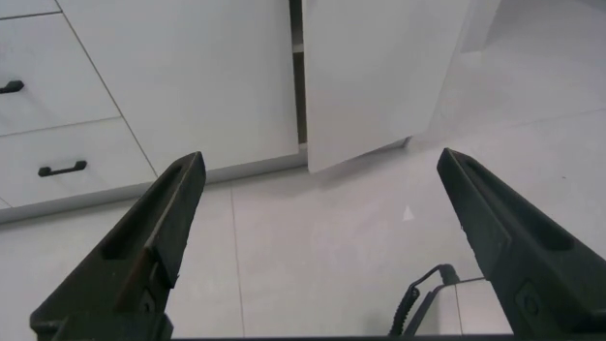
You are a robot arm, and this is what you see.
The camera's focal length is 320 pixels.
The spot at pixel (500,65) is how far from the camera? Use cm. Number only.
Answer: 135.6
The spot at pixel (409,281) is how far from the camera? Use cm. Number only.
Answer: 74.0
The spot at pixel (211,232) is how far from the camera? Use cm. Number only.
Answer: 83.5
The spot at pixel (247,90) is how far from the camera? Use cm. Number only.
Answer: 69.8
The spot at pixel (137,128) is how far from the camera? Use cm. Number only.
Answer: 70.3
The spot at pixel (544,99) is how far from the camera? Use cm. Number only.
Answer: 120.3
